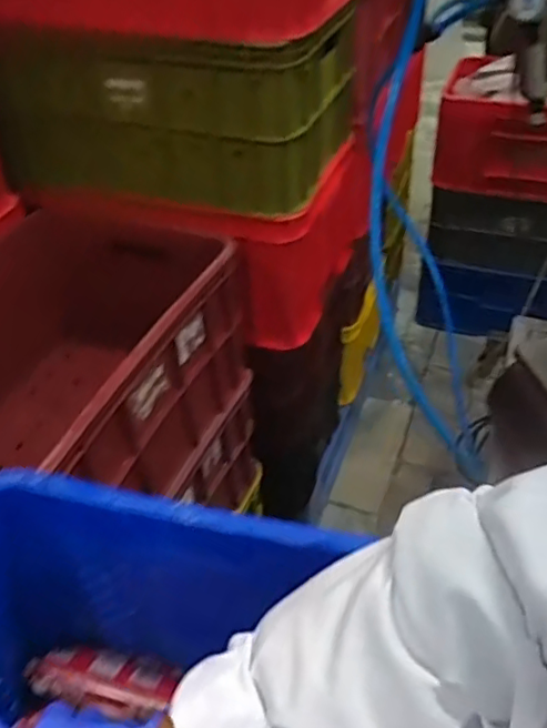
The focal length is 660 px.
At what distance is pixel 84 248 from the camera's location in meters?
1.020

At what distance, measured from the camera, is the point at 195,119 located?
0.890 meters

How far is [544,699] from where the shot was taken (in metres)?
0.270

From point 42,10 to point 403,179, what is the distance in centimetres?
105.4

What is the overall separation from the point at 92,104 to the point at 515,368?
0.689 meters

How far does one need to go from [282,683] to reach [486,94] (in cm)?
159.2

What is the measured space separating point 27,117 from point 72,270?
237mm

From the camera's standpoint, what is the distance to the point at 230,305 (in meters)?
0.931

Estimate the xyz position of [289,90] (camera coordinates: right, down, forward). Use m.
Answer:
(0.020, -0.348, 0.833)

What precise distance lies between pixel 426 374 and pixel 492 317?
0.258 meters

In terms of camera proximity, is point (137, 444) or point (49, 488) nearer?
point (49, 488)

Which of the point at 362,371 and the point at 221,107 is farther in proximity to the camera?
the point at 362,371

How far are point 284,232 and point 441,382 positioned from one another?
106.0 cm

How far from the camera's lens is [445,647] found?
27.9 cm

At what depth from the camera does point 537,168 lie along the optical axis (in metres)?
1.639

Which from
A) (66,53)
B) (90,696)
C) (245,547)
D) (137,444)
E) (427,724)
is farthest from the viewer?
(66,53)

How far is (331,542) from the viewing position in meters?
0.413

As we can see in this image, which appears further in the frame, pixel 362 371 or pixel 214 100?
pixel 362 371

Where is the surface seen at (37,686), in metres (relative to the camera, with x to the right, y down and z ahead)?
(-0.185, 0.252, 0.528)

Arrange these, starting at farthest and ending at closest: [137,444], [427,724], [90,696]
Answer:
1. [137,444]
2. [90,696]
3. [427,724]

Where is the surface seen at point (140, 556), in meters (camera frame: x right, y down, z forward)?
(-0.095, 0.137, 0.476)

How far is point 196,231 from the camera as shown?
0.973m

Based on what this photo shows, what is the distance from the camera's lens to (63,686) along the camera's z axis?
20.54 inches
